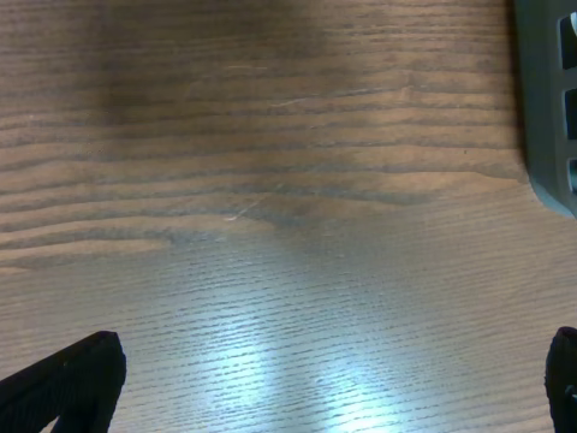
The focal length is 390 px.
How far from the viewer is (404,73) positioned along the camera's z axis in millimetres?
231

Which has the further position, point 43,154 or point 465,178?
point 465,178

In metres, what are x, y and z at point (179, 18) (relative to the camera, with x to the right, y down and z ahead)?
(-0.059, -0.107, 0.213)

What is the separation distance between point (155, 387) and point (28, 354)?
0.072 meters

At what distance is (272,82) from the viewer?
0.730 ft

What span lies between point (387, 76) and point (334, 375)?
188mm

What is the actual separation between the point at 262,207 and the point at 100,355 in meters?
0.151

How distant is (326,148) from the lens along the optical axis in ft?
0.755

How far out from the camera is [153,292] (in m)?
0.227

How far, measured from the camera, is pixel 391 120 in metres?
0.233

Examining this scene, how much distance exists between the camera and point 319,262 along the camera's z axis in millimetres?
237

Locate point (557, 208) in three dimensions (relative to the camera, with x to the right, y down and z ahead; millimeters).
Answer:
(173, -5, 241)

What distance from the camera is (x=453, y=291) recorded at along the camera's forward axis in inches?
9.85

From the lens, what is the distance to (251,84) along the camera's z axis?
221 millimetres

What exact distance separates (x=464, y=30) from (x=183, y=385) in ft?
0.900

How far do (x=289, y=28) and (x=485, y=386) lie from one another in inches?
10.42

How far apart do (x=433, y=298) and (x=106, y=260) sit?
20.0 centimetres

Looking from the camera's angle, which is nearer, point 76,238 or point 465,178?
point 76,238

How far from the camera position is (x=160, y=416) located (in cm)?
23.5

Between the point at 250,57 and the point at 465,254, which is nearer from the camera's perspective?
the point at 250,57

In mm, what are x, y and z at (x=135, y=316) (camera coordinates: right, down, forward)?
(-88, 58, 227)
